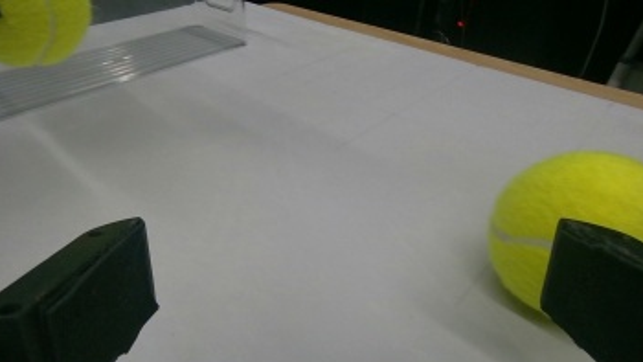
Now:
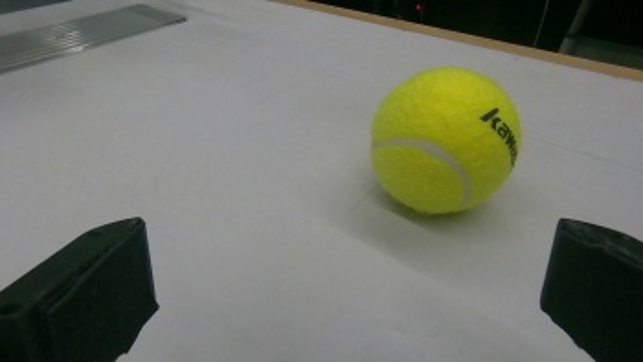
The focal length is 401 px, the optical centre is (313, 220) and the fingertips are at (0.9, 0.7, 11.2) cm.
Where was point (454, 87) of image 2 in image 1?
[624, 186]
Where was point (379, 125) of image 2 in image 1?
[511, 216]
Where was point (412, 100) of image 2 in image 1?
[564, 195]
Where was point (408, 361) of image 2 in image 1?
out of view
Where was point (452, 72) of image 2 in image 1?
[616, 164]
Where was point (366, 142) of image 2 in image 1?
[476, 219]
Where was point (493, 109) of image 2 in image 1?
out of view
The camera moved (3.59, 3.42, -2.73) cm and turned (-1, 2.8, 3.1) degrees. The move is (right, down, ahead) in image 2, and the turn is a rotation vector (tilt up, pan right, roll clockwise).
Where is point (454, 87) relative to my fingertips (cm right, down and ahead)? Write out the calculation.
Match in image 1: (624, 186)
Lens distortion: small
Without the rotation = (624, 186) rotated by (1, -2.8, -3.1) degrees = (592, 165)
Parallax in x = 592 - 454 = 138 px
Pixels from centre = 592 - 313 = 279 px
Depth = (focal length * move right - pixels from centre * move ahead) / parallax = (401 * 3.59 - 279 * (-2.73)) / 138 = (1439.59 - (-761.67)) / 138 = 2201.26 / 138 = 16.0 cm
Right of the camera = (x - centre x) * depth / focal length = (454 - 313) * 16.0 / 401 = 5.6 cm
Down from the camera = (y - centre y) * depth / focal length = (87 - 220) * 16.0 / 401 = -5.3 cm
Offset = (right, down, depth) - fingertips = (5.6, -5.3, 16.0) - (0.9, 0.7, 11.2) = (4.7, -6.0, 4.8) cm
Between the fingers? no
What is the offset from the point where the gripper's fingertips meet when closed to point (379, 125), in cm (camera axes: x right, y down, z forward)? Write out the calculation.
Match in image 1: (511, 216)
Lens distortion: small
Without the rotation = (511, 216) rotated by (1, -2.8, -3.1) degrees = (487, 199)
Parallax in x = 487 - 379 = 108 px
Pixels from centre = 487 - 313 = 174 px
Depth = (focal length * move right - pixels from centre * move ahead) / parallax = (401 * 3.59 - 174 * (-2.73)) / 108 = (1439.59 - (-475.02)) / 108 = 1914.61 / 108 = 17.7 cm
Right of the camera = (x - centre x) * depth / focal length = (379 - 313) * 17.7 / 401 = 2.9 cm
Down from the camera = (y - centre y) * depth / focal length = (125 - 220) * 17.7 / 401 = -4.2 cm
Offset = (right, down, depth) - fingertips = (2.9, -4.2, 17.7) - (0.9, 0.7, 11.2) = (2.0, -4.9, 6.5) cm
Between the fingers? no
